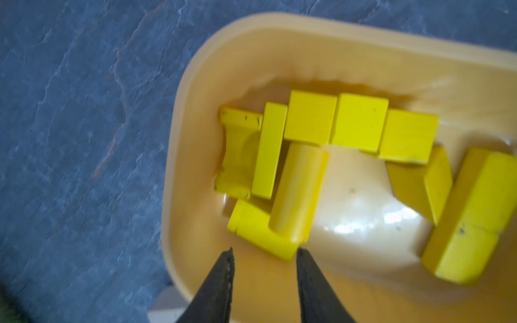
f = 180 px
- how to center the jaws on the yellow bar at x=275, y=111? left or right, up or down, how much
(in meters)
- 0.010 metres right and 0.060 metres up
- How far to the left or right of where the gripper is pointing is the yellow cube at x=311, y=110? (in meters)
- 0.032 metres right
- I need the approach-axis distance from the fingertips to the yellow cylinder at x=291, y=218. (in meters)
- around 0.031 metres
- Camera frame question: should the TCP go up or down to point at the yellow cube at x=311, y=110?
- up
